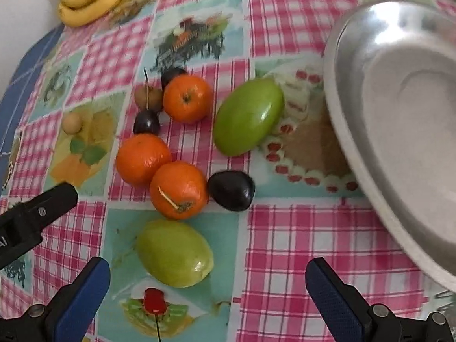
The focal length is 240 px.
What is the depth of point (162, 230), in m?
0.139
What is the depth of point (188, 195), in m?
0.142
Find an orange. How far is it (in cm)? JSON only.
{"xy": [140, 156], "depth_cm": 15.6}
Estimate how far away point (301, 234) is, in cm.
13.8
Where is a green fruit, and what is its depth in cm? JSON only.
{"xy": [249, 113], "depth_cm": 13.7}
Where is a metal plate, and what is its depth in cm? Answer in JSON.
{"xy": [387, 105], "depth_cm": 13.1}
